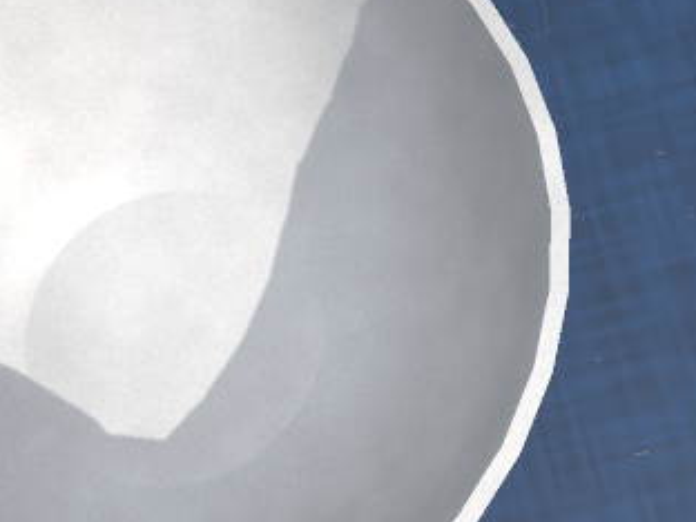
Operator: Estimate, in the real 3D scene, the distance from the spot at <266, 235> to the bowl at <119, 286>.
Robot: 1.3 in
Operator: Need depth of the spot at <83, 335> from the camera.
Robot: 11.7 in
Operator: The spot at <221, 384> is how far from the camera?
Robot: 11.5 in
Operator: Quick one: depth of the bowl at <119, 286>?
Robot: 11.8 in
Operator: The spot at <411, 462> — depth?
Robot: 10.4 in
